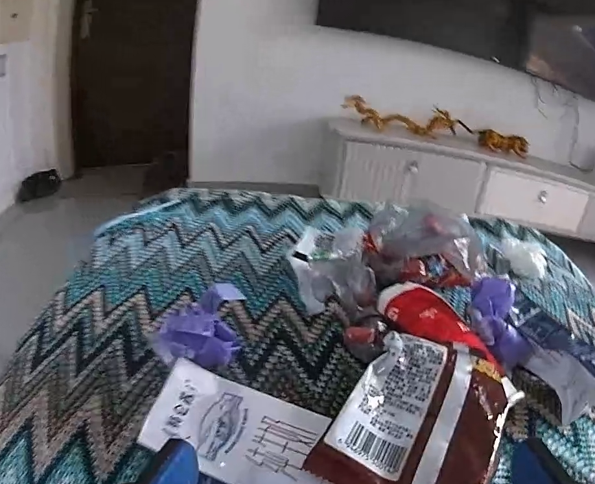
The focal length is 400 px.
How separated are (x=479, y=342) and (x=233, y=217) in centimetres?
31.9

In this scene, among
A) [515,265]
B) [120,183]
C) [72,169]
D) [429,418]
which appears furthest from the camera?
[72,169]

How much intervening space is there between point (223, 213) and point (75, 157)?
7.805ft

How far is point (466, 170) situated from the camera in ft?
4.876

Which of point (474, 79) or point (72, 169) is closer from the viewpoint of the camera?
point (474, 79)

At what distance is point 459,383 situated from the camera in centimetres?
18.6

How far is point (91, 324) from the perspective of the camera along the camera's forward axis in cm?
28.1

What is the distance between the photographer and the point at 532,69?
58.62 inches

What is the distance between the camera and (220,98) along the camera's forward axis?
5.401 feet

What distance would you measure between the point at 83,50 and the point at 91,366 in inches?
99.79

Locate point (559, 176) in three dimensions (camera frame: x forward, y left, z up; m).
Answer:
(1.497, -1.143, 0.353)

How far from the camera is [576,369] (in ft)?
0.680

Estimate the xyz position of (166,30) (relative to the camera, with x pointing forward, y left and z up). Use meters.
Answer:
(2.003, 0.782, 1.260)

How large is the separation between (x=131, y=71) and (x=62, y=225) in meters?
1.046

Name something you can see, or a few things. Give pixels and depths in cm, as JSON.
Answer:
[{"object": "white paper packet", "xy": [238, 436], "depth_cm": 17.4}, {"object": "red wrapper", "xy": [426, 313], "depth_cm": 25.8}, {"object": "blue-white packet", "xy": [568, 358], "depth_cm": 21.5}, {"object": "brown snack wrapper", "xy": [426, 442], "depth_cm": 16.5}]

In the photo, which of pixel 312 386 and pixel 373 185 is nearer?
pixel 312 386

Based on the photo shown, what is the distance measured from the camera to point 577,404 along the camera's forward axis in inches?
8.04

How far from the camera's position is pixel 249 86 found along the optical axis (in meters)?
1.618
